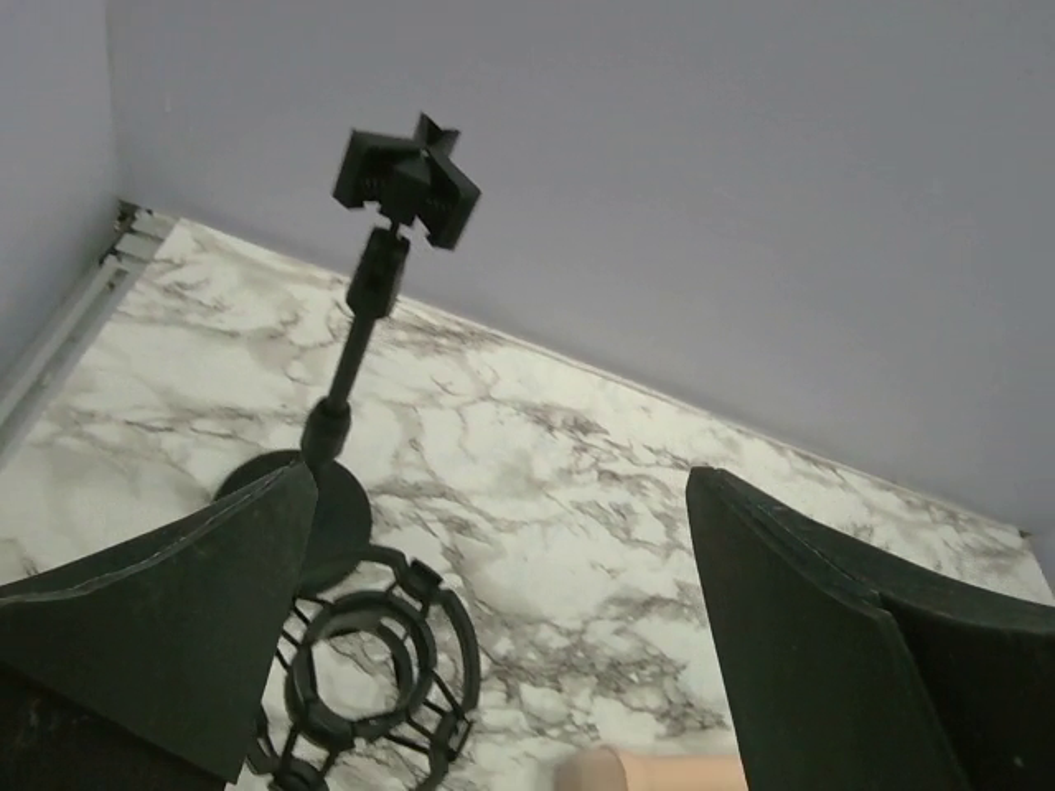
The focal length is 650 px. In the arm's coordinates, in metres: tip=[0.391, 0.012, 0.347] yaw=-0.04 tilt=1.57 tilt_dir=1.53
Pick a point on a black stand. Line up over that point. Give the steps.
Black stand: pixel (401, 173)
Where the gripper would land: (278, 760)
Offset right in the picture ≈ -0.036 m (measured parallel to the ground, though from here the point appears right of the landing spot)
Offset up in the picture ≈ 0.130 m
Picture right, in the arm's axes = (cos(yaw), sin(yaw)) = (cos(-0.04), sin(-0.04)) = (0.999, -0.040)
Picture up, in the arm's axes = (-sin(yaw), cos(yaw)) = (0.040, 0.999)
Move = offset right · picture right + offset up · picture up = -0.036 · (0.999, -0.040) + 0.130 · (0.040, 0.999) = (-0.031, 0.131) m
Goal = tip + move = (0.391, 0.012) + (-0.031, 0.131) = (0.360, 0.143) m
Distance to move = √((-0.031)² + 0.131²) = 0.135 m
Lined up already (within 0.02 m)? 0.135 ≥ 0.02, so no
